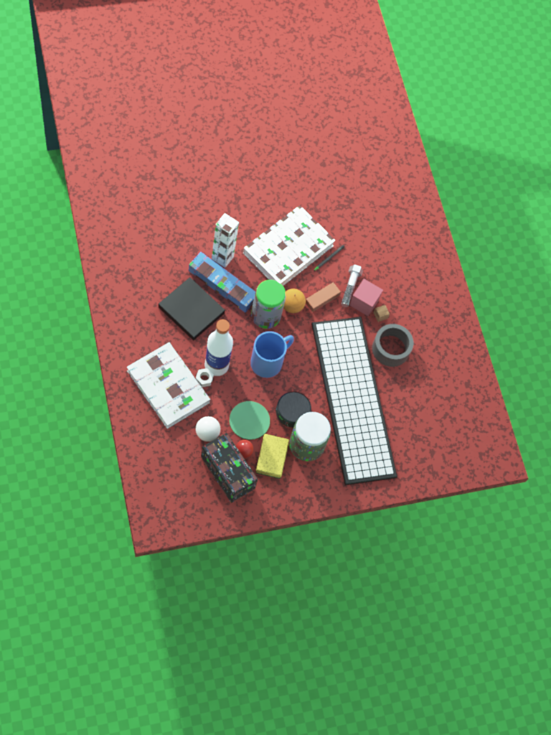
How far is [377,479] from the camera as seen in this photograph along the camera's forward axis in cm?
291.1

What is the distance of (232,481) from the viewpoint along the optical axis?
2806mm

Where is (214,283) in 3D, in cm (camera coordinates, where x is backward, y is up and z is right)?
(-305.0, 21.2, -15.4)

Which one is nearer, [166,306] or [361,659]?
[166,306]

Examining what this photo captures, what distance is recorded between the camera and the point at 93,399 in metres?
3.79

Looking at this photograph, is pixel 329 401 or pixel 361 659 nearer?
pixel 329 401

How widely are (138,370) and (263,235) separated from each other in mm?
495

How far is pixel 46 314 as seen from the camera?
3887 millimetres

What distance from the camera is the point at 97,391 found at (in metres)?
3.80

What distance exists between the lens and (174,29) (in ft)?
11.12

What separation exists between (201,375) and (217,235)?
348 mm

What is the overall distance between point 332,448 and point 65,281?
1.38 metres

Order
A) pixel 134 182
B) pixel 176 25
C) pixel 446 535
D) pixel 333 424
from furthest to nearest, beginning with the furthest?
pixel 446 535
pixel 176 25
pixel 134 182
pixel 333 424

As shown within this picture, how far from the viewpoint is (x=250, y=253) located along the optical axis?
122.23 inches

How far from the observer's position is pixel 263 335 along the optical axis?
2.94 m

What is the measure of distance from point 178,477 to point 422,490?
1.942 ft

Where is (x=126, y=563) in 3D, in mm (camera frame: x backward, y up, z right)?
(-3596, -586, -444)
